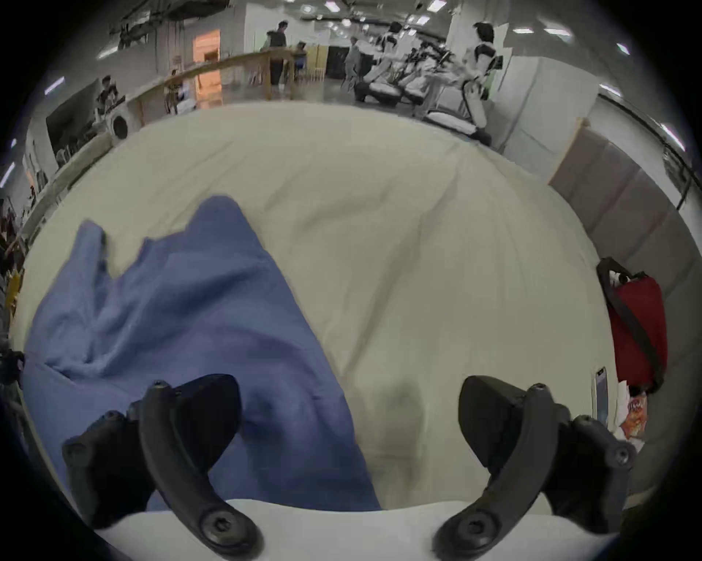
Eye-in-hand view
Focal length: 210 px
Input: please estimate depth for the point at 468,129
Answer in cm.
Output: 139.1 cm
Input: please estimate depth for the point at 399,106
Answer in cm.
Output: 267.3 cm
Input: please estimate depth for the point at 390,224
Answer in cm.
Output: 19.2 cm
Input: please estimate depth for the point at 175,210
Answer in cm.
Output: 17.0 cm
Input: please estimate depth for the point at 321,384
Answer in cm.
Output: 10.3 cm
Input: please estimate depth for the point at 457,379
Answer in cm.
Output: 11.9 cm
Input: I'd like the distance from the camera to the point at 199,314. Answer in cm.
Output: 11.4 cm
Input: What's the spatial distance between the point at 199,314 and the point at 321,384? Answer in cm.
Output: 9.3 cm
